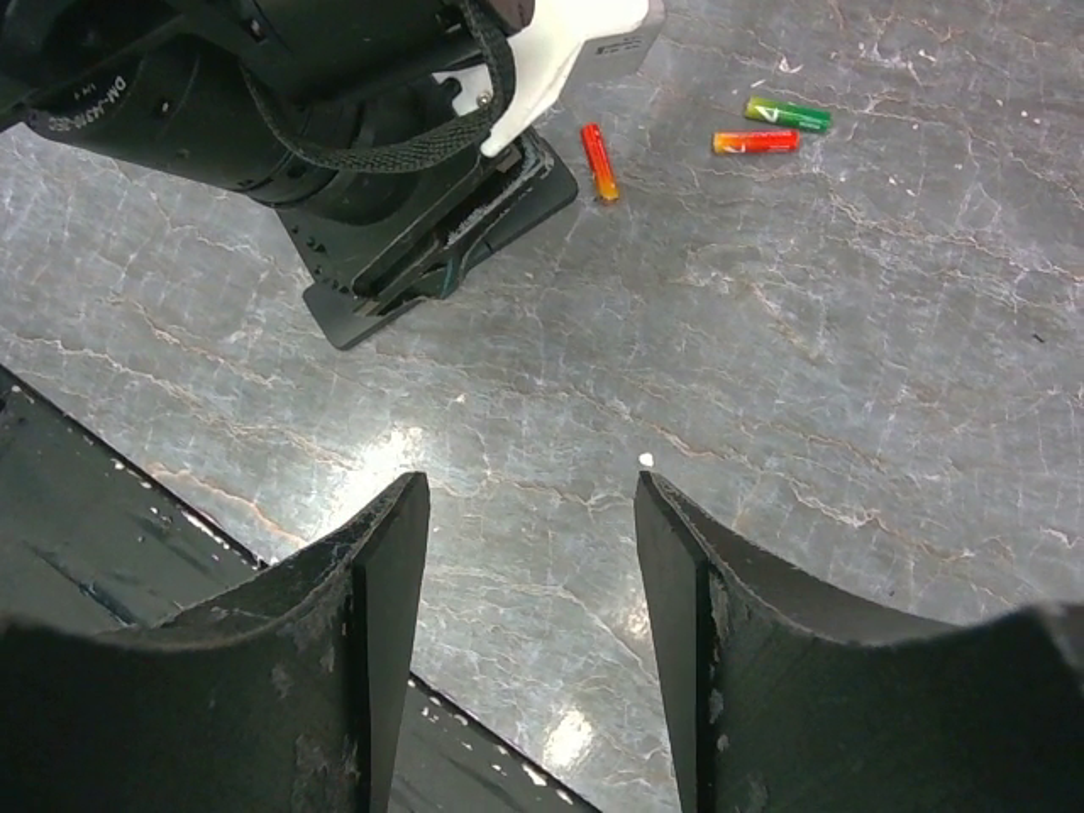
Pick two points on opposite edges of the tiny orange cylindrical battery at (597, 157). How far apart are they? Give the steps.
Actual span ≈ 4.4 cm
Edges: (587, 124), (611, 202)
Span in pixels = sqrt((611 - 587)^2 + (202 - 124)^2) = 82 px
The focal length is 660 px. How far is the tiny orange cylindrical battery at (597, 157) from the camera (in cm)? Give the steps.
Distance from the camera = focal length * actual span / span in pixels = 660 * 4.4 / 82 = 35.4 cm
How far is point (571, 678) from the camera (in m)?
0.315
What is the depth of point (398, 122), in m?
0.214
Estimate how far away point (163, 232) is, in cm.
36.3
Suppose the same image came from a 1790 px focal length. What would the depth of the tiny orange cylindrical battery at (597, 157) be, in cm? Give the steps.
Distance from the camera = focal length * actual span / span in pixels = 1790 * 4.4 / 82 = 96.0 cm
